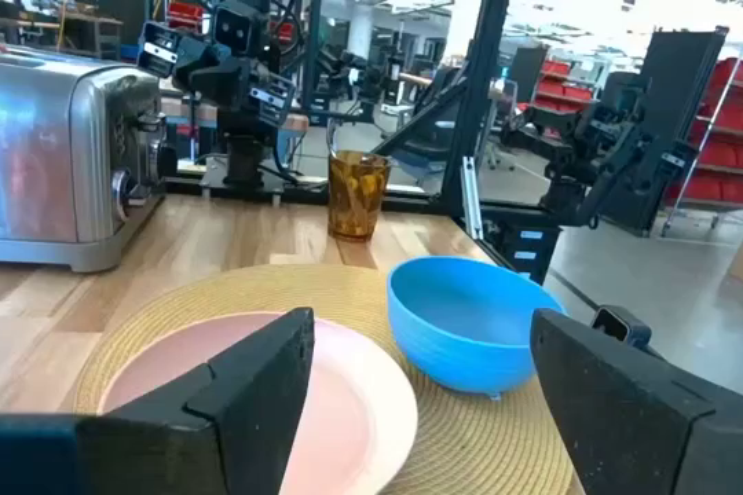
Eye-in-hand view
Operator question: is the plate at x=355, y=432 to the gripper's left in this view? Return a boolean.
True
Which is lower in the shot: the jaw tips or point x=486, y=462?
Point x=486, y=462
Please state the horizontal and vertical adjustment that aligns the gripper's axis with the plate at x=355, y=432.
Left 1.3 in and down 6.4 in
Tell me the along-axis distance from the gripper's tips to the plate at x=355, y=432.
~5.7 in
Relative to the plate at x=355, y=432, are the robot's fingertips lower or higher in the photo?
Higher
